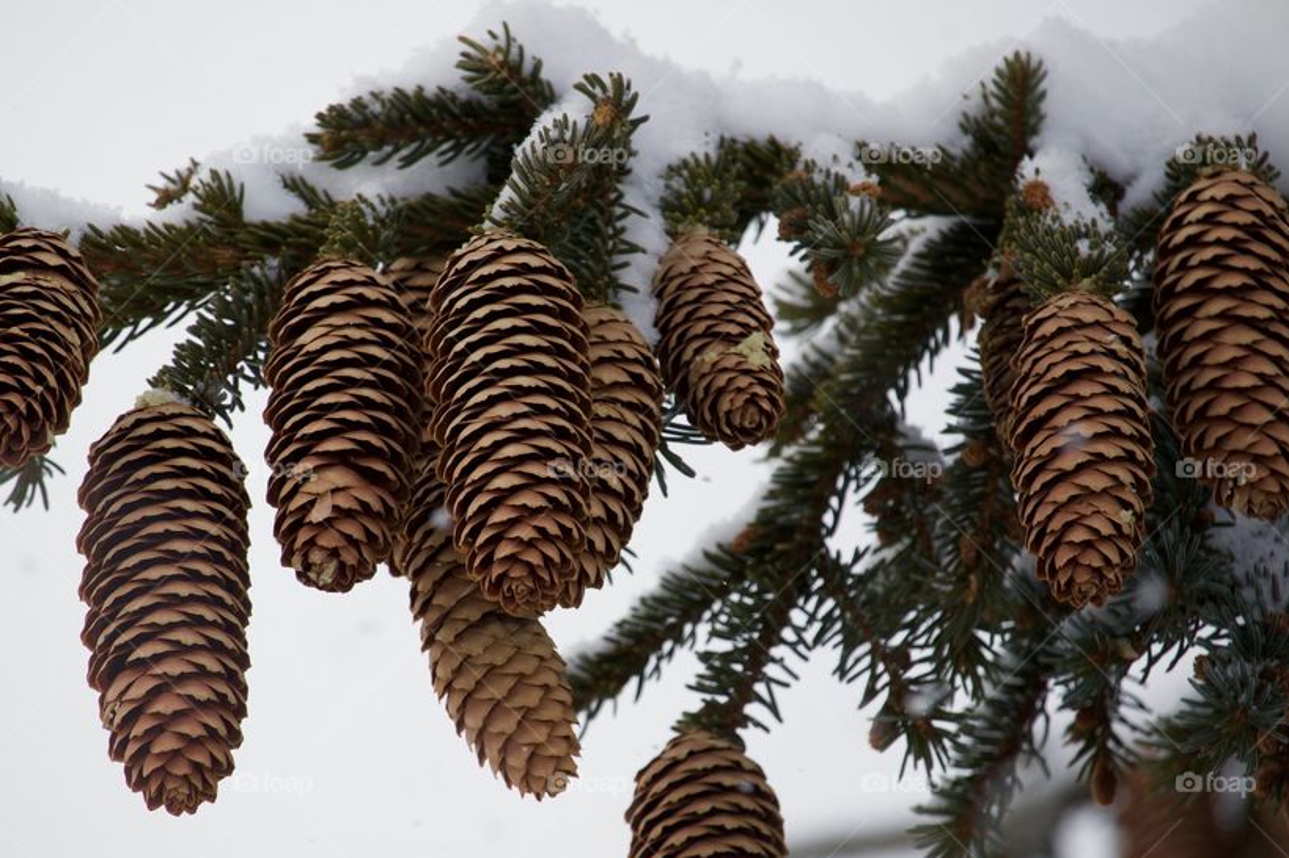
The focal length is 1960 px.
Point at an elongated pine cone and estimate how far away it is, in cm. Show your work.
Position in the image: (167, 599)
Edges: (157, 392), (176, 813)
Size in the image = sqrt((176 - 157)**2 + (813 - 392)**2) = 421 px
Actual size ~ 12.3 cm
Depth = focal length * actual size / size in the image = 1960 * 12.3 / 421 = 57.3 cm
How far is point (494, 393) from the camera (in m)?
0.55
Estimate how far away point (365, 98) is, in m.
0.69
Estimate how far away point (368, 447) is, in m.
0.57
